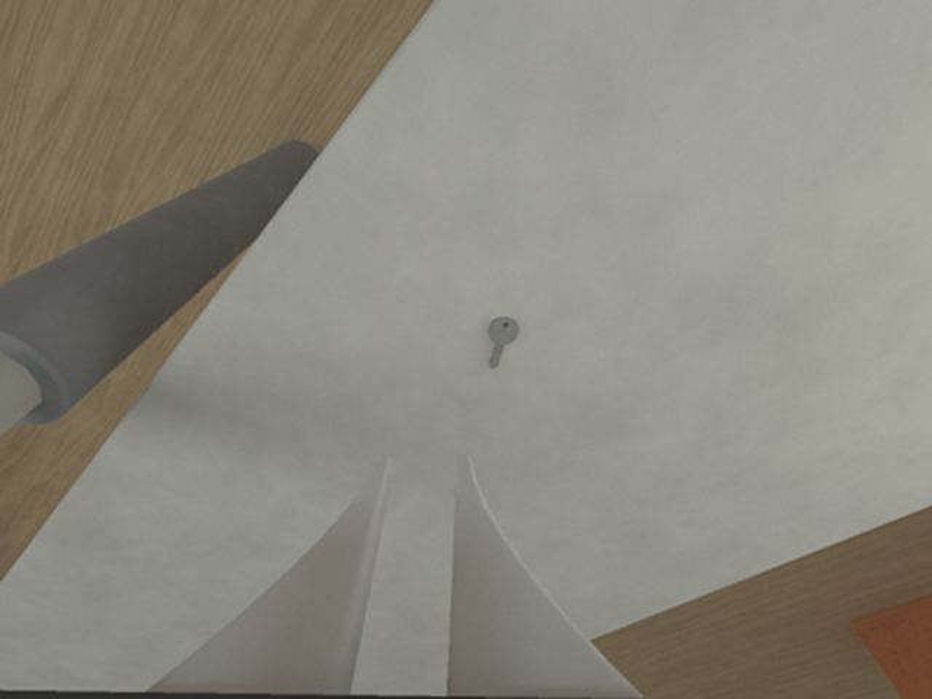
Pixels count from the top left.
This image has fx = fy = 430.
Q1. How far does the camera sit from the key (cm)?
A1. Looks like 29.1 centimeters.

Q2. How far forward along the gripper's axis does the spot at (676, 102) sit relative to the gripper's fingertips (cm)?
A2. Approximately 18.9 centimeters.

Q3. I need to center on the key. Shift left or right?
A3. Right, judging by the image.

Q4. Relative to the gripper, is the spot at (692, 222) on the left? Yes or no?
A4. No

